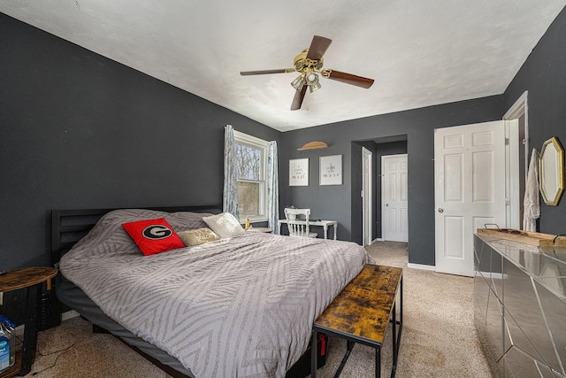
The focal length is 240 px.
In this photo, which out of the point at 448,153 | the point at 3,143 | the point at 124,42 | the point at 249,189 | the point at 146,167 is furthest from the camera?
the point at 249,189

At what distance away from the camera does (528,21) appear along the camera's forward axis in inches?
78.2

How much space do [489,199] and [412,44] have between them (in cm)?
248

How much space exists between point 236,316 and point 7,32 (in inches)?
115

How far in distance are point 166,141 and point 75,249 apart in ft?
5.20

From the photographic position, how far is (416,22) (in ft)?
6.56

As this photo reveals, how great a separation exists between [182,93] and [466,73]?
12.0 ft

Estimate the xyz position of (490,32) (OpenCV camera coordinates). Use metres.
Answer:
(1.85, -1.40, 2.12)

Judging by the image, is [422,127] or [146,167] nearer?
[146,167]

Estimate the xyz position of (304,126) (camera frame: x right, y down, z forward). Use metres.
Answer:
(0.46, -1.34, 5.06)

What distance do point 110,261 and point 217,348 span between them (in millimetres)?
1451

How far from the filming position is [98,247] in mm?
2057

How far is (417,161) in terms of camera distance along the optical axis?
4000 millimetres

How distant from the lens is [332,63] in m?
2.59

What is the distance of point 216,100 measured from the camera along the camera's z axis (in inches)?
145

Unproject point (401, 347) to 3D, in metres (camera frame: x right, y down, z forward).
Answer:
(0.92, 1.23, 1.84)

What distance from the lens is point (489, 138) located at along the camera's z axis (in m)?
3.36

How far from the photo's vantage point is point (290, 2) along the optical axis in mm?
1779

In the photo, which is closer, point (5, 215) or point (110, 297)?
point (110, 297)

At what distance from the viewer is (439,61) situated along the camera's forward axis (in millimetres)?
2598

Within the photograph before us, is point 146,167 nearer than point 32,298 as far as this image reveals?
No

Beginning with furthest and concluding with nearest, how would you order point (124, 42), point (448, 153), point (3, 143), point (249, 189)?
1. point (249, 189)
2. point (448, 153)
3. point (124, 42)
4. point (3, 143)

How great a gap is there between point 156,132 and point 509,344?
11.8 feet
